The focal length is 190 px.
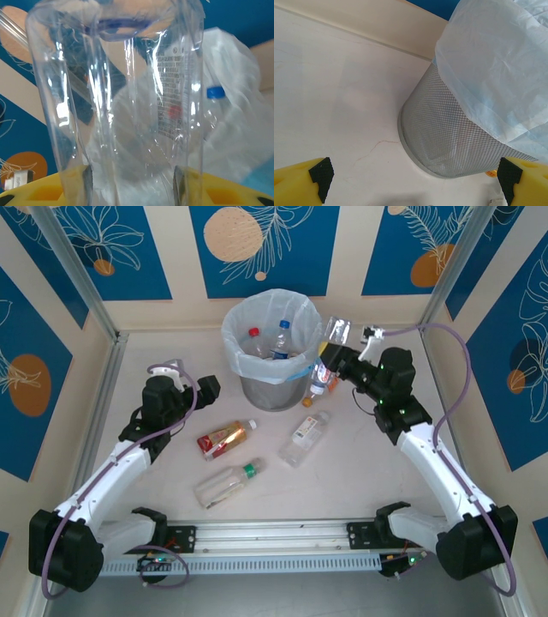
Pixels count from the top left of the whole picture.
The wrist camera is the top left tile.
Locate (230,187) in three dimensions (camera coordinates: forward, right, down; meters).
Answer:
(0.070, 0.035, 0.031)

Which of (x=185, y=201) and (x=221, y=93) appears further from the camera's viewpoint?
(x=221, y=93)

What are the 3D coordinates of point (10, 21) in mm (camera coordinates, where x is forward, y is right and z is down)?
(707, -481, -311)

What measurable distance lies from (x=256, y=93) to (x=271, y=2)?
30.6 centimetres

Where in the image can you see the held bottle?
(133,103)

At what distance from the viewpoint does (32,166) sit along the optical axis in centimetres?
69.9

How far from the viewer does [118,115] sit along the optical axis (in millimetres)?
120

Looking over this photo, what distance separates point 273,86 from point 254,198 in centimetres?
54.4

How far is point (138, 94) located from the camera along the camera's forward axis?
0.391ft

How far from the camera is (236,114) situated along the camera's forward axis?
16.2 cm

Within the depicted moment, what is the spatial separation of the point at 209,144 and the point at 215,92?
0.637 ft

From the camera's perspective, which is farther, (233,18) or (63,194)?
(233,18)

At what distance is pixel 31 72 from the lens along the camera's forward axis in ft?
2.507

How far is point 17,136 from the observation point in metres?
0.686

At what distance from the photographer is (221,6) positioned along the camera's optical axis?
1.356 ft

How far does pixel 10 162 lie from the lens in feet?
2.148

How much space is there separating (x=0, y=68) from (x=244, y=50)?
2.601 feet

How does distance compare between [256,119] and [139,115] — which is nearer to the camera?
[139,115]
